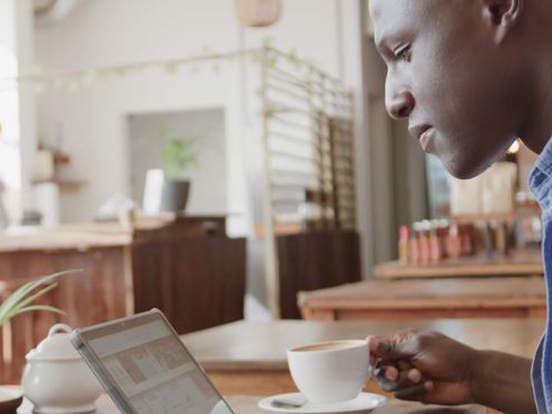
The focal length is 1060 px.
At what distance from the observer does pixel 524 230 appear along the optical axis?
28.2ft

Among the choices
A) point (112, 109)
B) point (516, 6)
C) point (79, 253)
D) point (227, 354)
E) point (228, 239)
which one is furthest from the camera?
point (112, 109)

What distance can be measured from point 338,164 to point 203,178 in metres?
2.07

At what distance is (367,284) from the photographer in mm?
4371

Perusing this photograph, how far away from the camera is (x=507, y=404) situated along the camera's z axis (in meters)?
1.49

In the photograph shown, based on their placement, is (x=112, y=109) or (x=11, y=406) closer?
(x=11, y=406)

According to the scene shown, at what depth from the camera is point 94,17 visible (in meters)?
11.5

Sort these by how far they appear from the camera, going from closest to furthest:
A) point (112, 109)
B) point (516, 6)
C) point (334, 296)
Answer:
point (516, 6) → point (334, 296) → point (112, 109)

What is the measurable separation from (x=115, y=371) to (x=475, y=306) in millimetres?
2628

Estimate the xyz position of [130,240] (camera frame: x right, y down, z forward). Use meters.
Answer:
(-0.73, 0.17, 5.26)

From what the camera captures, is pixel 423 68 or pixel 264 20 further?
pixel 264 20

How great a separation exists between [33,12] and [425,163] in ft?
14.9

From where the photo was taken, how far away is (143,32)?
11.3 m

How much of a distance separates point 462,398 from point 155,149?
33.3ft

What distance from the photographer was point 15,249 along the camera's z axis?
5450 mm

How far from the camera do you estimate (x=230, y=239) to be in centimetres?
734

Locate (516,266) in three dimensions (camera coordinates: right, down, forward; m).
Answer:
(1.22, 0.31, 5.55)

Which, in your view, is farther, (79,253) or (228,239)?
(228,239)

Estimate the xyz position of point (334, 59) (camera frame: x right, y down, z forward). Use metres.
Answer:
(0.55, -1.42, 10.27)

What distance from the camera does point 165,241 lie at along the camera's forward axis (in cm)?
590

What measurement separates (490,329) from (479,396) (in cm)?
96

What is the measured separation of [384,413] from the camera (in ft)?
5.09

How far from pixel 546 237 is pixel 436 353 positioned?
509mm
